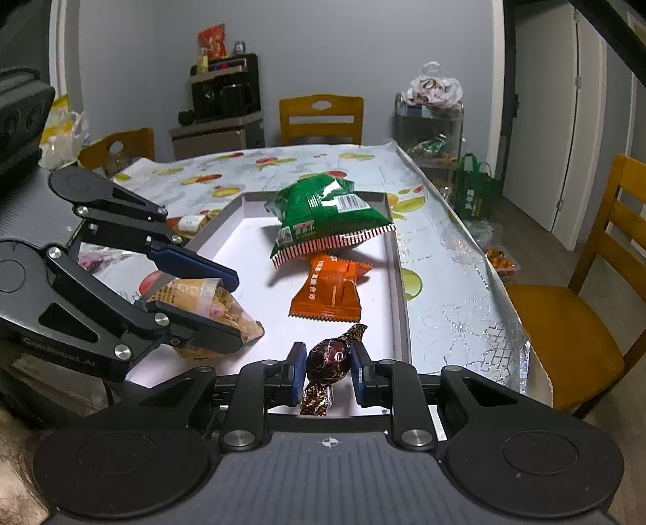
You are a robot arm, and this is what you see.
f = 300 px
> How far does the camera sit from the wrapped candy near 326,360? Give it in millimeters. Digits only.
133
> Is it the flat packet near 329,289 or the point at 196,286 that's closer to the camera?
point at 196,286
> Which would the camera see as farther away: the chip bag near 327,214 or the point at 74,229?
chip bag near 327,214
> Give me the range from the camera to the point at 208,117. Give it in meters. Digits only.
1.360
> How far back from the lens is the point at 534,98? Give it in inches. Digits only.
69.4
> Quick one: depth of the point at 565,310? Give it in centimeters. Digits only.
68.1
